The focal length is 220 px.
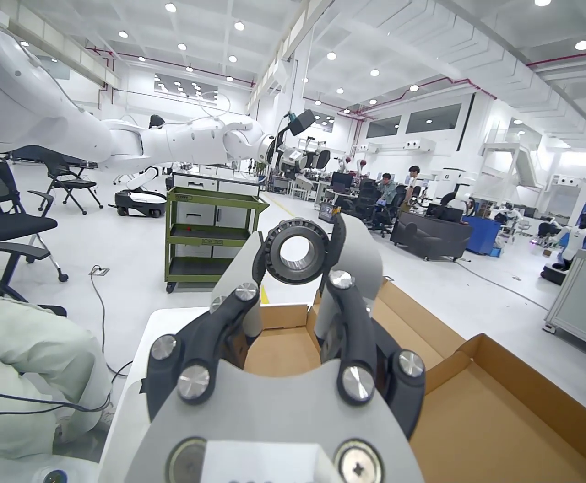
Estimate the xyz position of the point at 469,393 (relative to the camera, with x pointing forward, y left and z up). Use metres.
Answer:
(0.314, -0.295, -0.258)

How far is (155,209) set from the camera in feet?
9.636

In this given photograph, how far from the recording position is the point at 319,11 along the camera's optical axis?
275.1 centimetres

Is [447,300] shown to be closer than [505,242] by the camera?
Yes

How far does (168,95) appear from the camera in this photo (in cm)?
561.1

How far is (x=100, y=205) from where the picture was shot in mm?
2988

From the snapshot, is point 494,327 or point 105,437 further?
point 494,327

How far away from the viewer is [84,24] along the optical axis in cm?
396.3

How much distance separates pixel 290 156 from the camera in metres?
0.505

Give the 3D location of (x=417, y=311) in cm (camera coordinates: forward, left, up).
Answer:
(53.9, -33.6, -20.3)

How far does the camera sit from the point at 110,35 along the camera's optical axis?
175.73 inches

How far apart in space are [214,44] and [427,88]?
4.946m

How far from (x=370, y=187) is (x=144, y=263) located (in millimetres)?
3435

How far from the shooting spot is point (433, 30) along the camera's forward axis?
2488mm

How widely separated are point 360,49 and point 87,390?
17.756ft

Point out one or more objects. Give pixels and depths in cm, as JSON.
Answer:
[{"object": "bearing", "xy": [296, 274], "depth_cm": 12.3}]

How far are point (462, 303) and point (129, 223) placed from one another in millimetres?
3813

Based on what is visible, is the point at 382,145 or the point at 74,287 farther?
the point at 382,145
